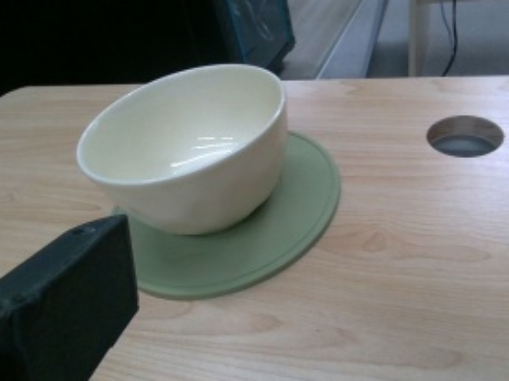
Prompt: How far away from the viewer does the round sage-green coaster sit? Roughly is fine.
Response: Maybe 226 millimeters.

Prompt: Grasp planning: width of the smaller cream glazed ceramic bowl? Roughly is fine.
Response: Approximately 114 millimeters.

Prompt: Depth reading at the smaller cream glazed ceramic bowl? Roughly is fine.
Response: 283 millimeters, roughly.

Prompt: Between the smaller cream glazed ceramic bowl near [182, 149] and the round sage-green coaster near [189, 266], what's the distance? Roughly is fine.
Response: 96 millimeters or so.

